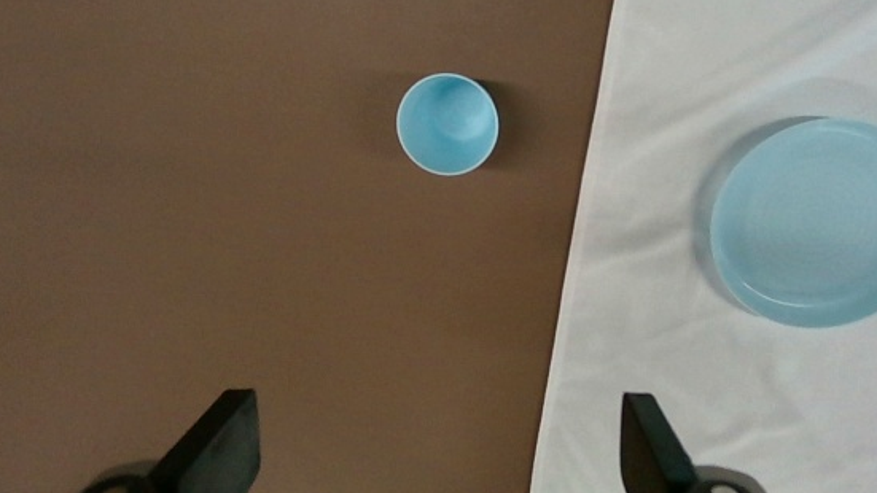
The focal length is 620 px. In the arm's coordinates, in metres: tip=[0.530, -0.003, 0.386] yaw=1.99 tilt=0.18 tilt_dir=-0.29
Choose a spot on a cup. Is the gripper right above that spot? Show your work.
Cup: pixel (449, 124)
Where the gripper would land: (517, 168)
Offset right in the picture ≈ -0.056 m
Offset up in the picture ≈ 0.039 m
Picture right, in the arm's axes = (cos(yaw), sin(yaw)) = (cos(1.99), sin(1.99)) = (-0.407, 0.913)
Picture up, in the arm's axes = (-sin(yaw), cos(yaw)) = (-0.913, -0.407)
Move = offset right × picture right + offset up × picture up = -0.056 × (-0.407, 0.913) + 0.039 × (-0.913, -0.407) = (-0.013, -0.067) m
Goal = tip + move = (0.530, -0.003) + (-0.013, -0.067) = (0.517, -0.070) m
Distance to move = √((-0.013)² + (-0.067)²) = 0.068 m
Lined up (within 0.02 m)? 0.068 ≥ 0.02, so no
